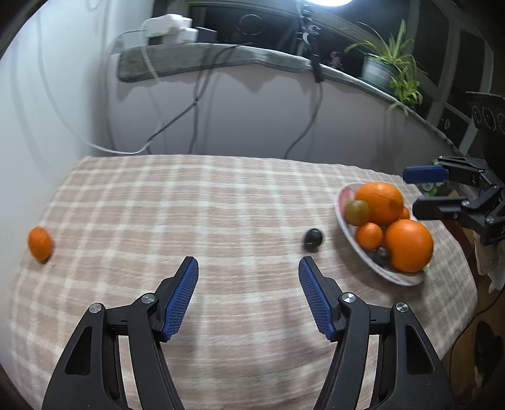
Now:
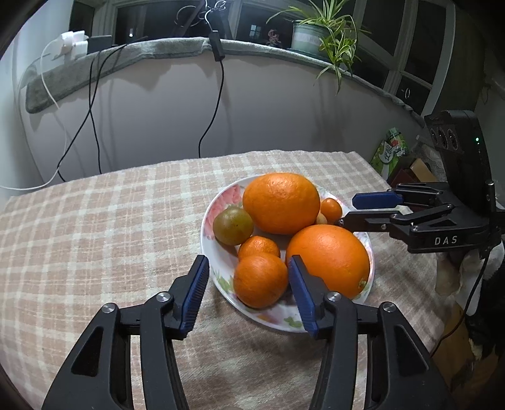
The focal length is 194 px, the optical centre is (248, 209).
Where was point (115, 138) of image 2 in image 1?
[210, 128]
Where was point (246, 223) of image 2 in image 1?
[367, 211]
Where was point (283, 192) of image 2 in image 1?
[389, 195]
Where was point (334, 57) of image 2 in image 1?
[402, 96]
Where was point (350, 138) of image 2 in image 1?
[399, 166]
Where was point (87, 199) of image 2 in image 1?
[208, 173]
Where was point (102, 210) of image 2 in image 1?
[228, 185]
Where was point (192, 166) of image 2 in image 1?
[299, 167]
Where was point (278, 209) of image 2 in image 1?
[385, 205]
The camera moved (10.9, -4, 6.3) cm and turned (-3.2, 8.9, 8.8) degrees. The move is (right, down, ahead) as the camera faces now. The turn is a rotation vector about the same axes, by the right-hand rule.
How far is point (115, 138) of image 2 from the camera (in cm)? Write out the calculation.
Match in image 1: (210, 128)
Lens distortion: too large to triangulate
Depth by eye: about 33.8 cm
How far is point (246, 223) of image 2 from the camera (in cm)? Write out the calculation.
Match in image 1: (367, 211)
Lens distortion: too large to triangulate
Depth by eye: about 15.8 cm
